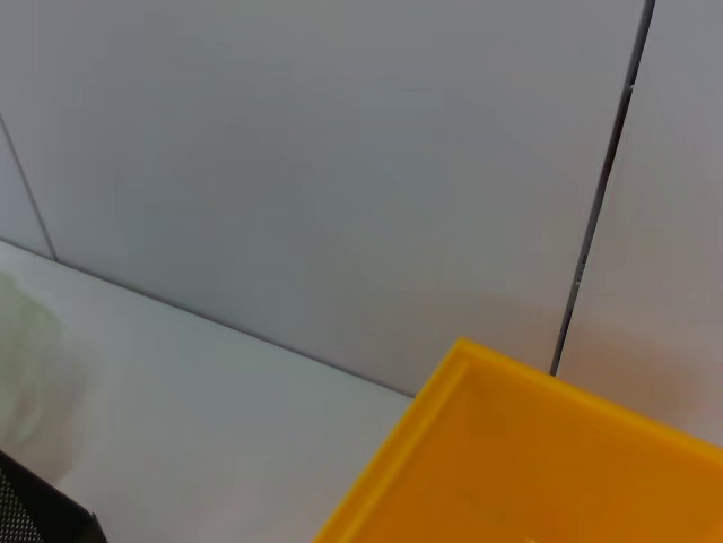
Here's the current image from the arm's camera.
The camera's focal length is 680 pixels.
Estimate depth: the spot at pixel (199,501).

39.4 cm or so.

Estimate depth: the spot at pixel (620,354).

35.0 cm or so.

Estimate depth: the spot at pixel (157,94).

39.3 cm or so.

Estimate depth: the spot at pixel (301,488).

39.9 cm or so.

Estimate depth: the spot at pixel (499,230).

34.1 cm or so.

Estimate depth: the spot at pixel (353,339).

44.8 cm or so.

